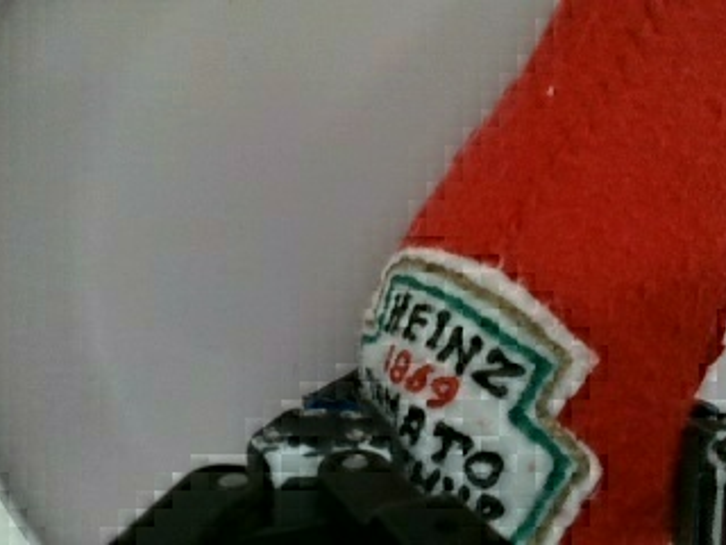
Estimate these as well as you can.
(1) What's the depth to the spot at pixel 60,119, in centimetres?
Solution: about 15.3 cm
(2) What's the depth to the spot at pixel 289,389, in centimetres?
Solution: about 16.9 cm
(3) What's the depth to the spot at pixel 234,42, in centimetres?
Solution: about 15.9 cm
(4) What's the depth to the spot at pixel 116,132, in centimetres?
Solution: about 15.8 cm
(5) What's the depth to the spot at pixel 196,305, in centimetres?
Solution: about 16.4 cm
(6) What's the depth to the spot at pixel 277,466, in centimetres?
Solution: about 11.2 cm
